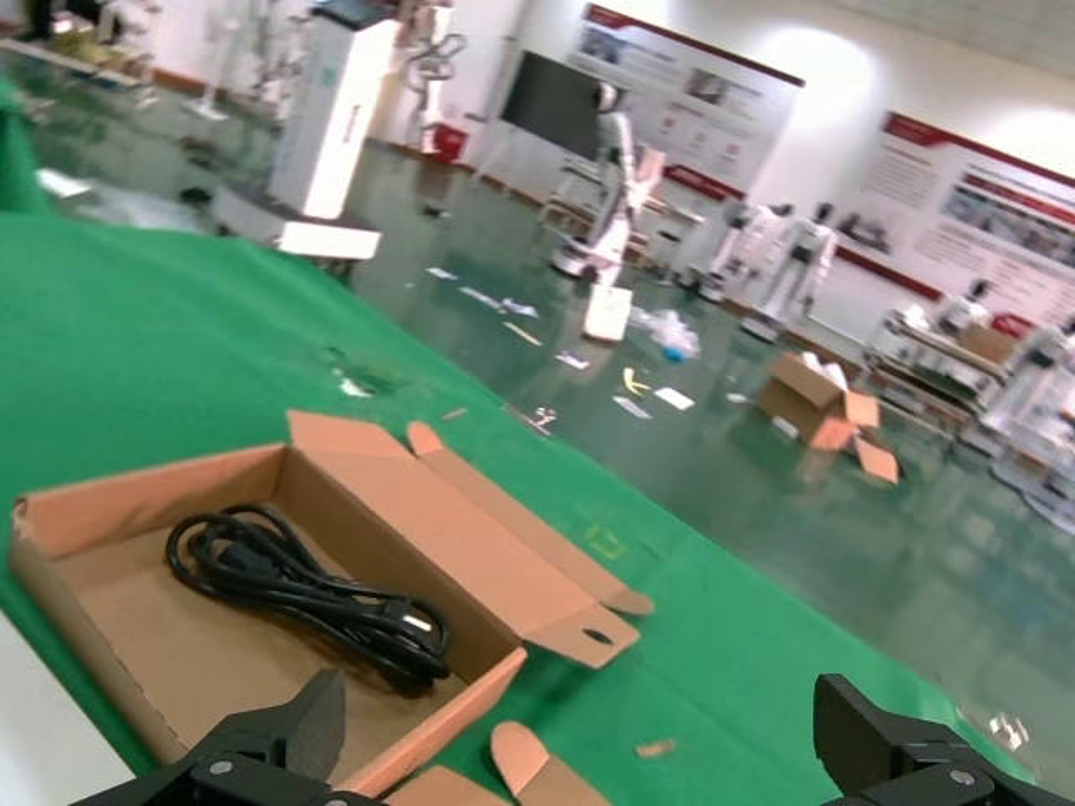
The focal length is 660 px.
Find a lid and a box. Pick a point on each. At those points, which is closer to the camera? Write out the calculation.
Lid: pixel (442, 524), depth ~ 53.5 cm
Box: pixel (180, 659), depth ~ 36.4 cm
Comparison: 36.4 < 53.5
Closer: box
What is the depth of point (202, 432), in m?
0.557
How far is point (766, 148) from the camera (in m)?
5.947
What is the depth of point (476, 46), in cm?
676.0
